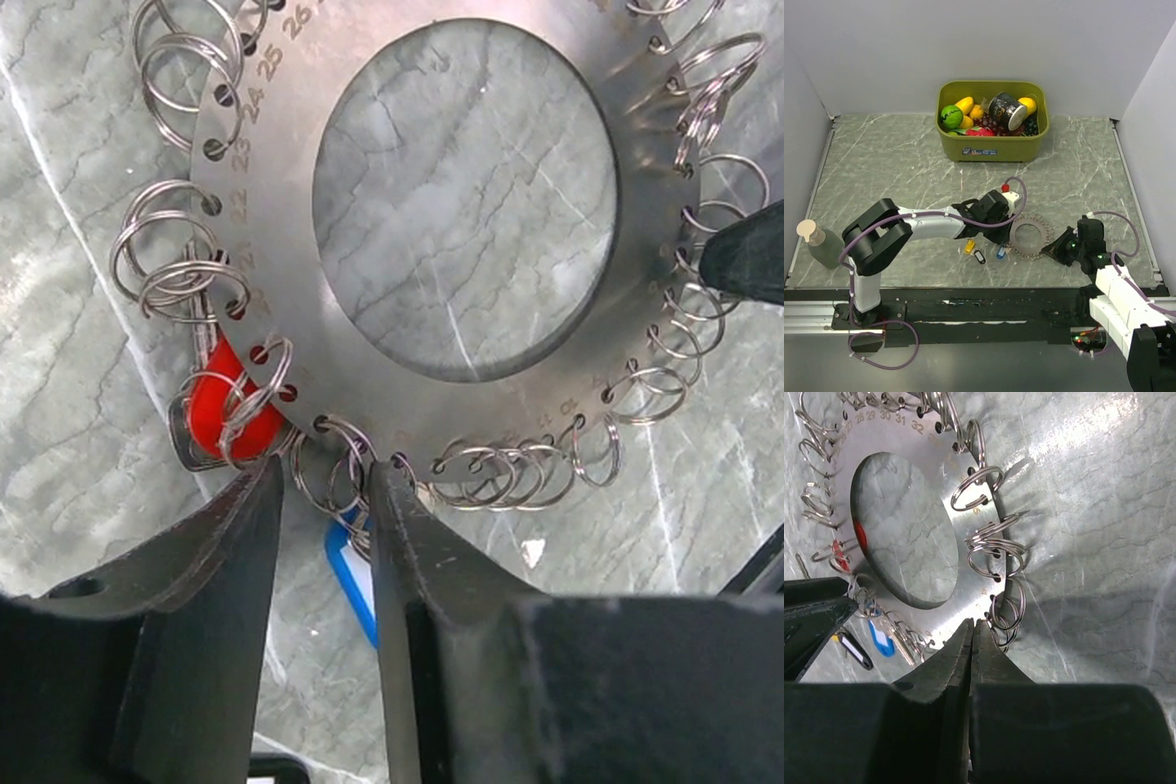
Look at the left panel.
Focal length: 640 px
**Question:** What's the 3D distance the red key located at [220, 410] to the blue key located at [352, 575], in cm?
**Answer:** Estimated: 5.9 centimetres.

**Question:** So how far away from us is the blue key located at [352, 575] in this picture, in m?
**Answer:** Approximately 0.170 metres.

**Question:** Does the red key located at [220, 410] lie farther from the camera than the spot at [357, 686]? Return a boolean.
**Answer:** False

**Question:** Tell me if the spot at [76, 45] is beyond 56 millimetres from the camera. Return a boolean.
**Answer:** True

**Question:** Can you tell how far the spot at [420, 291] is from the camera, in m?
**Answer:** The spot at [420, 291] sits about 0.163 metres away.

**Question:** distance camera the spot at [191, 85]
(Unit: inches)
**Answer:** The spot at [191, 85] sits about 5.3 inches away.

